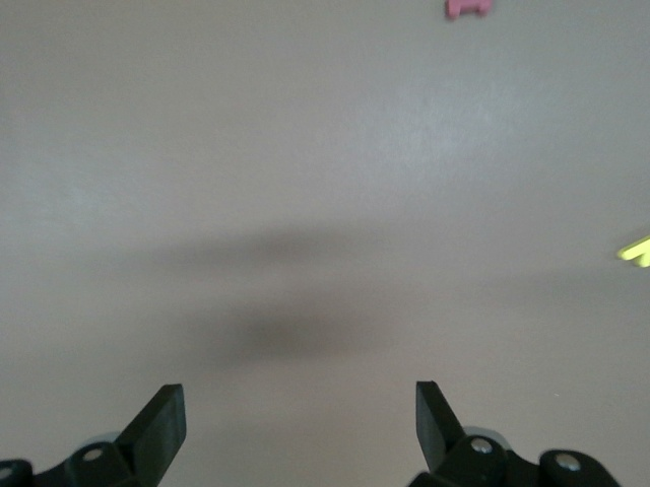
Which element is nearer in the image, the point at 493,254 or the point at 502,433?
the point at 493,254

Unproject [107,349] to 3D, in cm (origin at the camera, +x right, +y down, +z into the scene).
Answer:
(-20.3, 9.6, 35.9)

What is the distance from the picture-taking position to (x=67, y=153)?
33.2 centimetres

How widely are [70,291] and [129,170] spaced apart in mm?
125

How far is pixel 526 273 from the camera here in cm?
32.3

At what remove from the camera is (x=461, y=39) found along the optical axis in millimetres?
299

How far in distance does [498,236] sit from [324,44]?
0.208 meters

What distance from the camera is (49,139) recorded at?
0.331m

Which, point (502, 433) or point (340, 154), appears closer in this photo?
point (340, 154)

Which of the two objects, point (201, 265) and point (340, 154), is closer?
point (340, 154)

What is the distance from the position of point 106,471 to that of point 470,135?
30.7cm

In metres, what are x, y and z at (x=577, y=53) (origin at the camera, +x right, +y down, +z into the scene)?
(0.190, -0.146, 0.296)

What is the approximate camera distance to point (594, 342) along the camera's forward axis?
1.078 feet

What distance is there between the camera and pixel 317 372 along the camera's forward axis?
0.349m

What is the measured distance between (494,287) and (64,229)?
0.374 m

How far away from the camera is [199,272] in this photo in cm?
34.2

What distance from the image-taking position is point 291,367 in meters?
0.350

